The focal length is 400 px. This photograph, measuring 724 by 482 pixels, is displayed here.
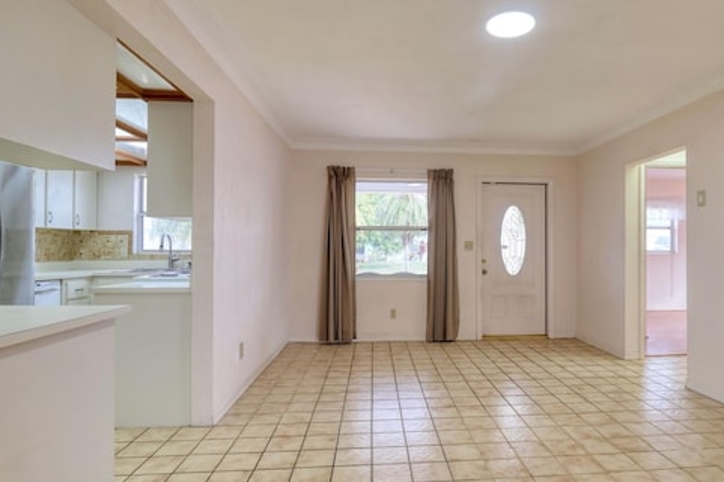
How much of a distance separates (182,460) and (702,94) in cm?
427

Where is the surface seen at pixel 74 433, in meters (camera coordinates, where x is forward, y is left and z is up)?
(1.63, 1.06, -0.73)

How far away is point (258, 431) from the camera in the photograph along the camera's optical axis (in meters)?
2.54

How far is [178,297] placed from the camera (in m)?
2.67

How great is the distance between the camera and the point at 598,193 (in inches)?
169

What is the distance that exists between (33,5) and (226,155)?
4.60 ft

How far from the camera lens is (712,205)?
8.95 ft

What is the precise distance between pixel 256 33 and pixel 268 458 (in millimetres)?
2416

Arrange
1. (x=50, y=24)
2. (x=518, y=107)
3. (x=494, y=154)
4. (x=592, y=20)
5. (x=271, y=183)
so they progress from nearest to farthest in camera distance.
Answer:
(x=50, y=24) → (x=592, y=20) → (x=518, y=107) → (x=271, y=183) → (x=494, y=154)

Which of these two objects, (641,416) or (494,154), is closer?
(641,416)

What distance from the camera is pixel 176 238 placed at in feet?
17.4

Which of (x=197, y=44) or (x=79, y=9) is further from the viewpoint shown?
(x=197, y=44)

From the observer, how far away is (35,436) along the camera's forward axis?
146 centimetres

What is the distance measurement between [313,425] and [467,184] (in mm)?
3362

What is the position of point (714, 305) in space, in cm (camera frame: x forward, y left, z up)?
(271, -267, -48)

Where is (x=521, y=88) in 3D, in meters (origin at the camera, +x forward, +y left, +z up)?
(3.03, -1.27, 1.20)

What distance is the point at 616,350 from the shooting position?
12.8 feet

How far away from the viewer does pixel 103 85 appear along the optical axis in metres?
1.86

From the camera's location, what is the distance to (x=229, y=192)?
294 cm

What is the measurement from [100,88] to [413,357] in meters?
3.38

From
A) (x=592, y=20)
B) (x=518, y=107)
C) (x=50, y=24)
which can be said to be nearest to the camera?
(x=50, y=24)

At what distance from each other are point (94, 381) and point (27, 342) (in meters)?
0.37

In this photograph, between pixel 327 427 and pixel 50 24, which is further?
pixel 327 427
